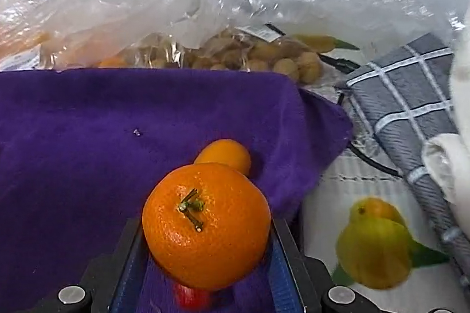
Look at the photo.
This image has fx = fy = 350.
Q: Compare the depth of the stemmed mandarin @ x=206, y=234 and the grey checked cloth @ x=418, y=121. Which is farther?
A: The grey checked cloth, it's more distant.
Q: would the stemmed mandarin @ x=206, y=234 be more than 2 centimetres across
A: Yes
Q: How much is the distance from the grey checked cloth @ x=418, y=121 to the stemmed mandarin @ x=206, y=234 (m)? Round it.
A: Close to 0.19 metres.
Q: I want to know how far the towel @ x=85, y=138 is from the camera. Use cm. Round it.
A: Maybe 26 centimetres.
